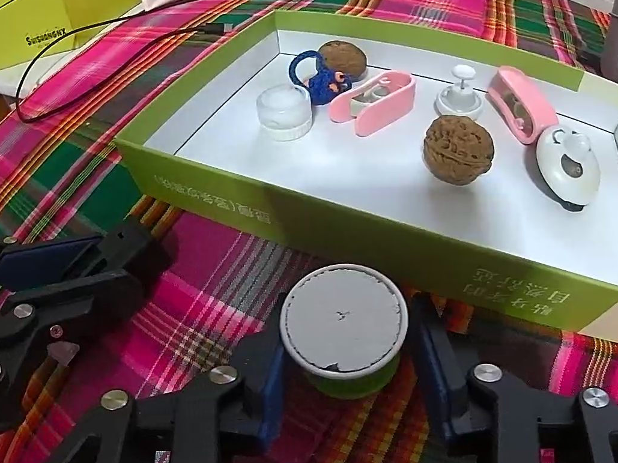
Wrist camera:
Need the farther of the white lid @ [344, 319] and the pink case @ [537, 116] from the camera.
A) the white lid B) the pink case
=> B
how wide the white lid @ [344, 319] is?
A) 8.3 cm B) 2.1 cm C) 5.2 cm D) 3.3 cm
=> D
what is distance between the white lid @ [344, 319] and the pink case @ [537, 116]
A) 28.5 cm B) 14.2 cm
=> B
